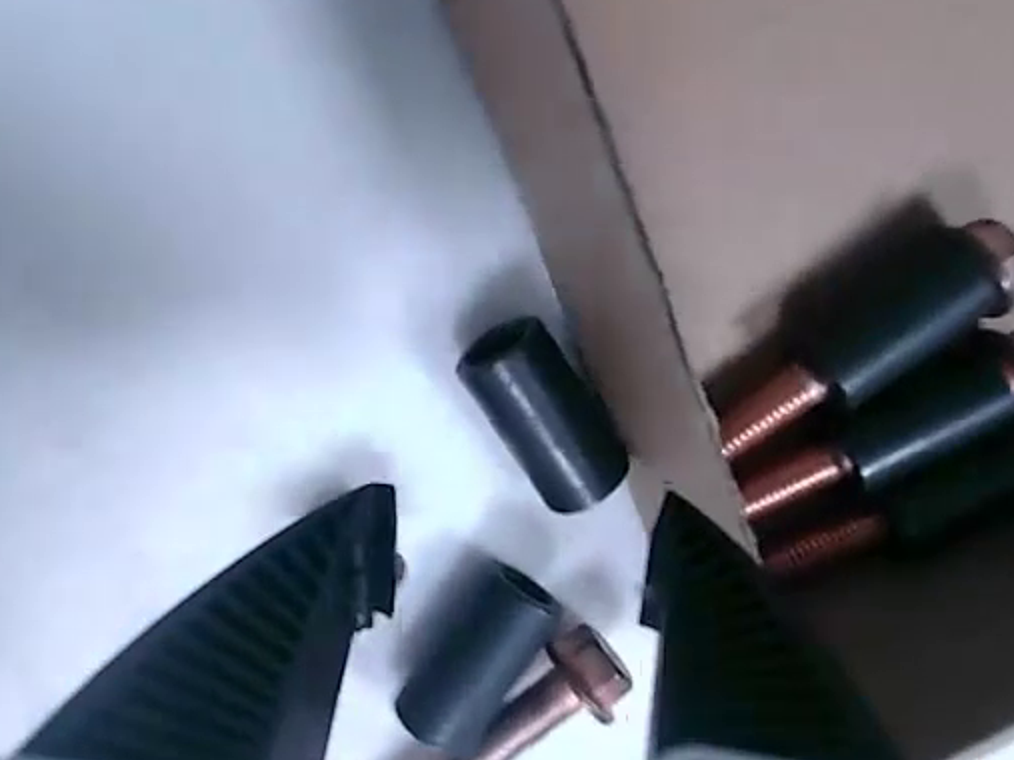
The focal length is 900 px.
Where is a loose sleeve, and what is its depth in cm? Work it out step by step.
Position in the image: (541, 407)
Edges: (489, 328), (605, 498)
Apparent span = sqrt((605 - 489)^2 + (498 - 328)^2) = 206 px
Physical span ≈ 3.7 cm
Distance = focal length * physical span / apparent span = 900 * 3.7 / 206 = 16.2 cm
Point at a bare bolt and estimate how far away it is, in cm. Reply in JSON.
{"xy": [485, 759], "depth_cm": 17.7}
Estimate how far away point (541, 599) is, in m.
0.174
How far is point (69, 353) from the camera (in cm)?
15.3
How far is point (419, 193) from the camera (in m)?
0.160
